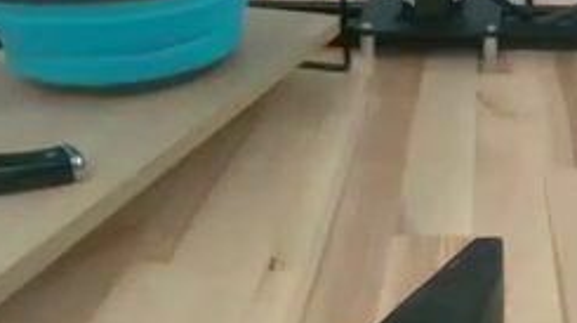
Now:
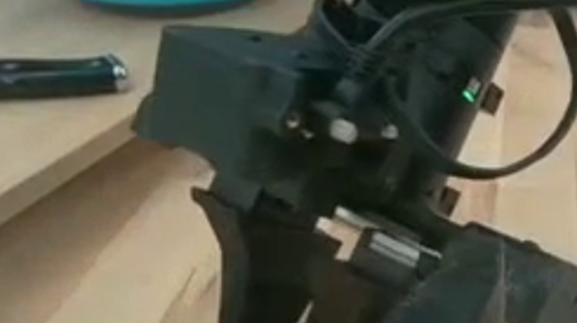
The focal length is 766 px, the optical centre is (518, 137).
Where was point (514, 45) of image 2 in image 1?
[479, 96]
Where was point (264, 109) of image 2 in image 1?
moved
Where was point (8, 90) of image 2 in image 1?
out of view
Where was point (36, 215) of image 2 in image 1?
out of view
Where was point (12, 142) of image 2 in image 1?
out of view
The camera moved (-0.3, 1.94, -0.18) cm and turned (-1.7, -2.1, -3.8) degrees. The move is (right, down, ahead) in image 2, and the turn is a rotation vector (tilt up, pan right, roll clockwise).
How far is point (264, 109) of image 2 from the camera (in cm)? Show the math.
Match in image 1: it moved, so can't triangulate
Depth by eye ≈ 19.4 cm
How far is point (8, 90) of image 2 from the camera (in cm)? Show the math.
Match in image 1: out of view, so can't triangulate
Depth by eye ≈ 36.4 cm
